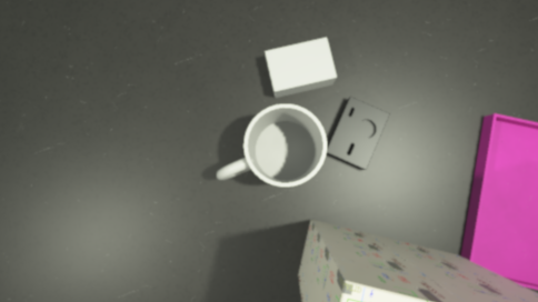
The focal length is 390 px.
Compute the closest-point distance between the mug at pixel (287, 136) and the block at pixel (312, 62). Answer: 1.0 inches
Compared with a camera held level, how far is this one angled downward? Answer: 86 degrees
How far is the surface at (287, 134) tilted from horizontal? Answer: 0 degrees
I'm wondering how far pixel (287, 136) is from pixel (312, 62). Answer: 3.4 inches
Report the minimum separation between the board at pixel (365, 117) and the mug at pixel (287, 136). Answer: 0.3 inches
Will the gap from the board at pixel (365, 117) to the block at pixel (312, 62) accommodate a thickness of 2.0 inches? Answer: no
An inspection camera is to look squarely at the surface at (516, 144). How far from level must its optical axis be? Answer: 90 degrees
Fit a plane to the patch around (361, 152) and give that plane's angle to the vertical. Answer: 90 degrees
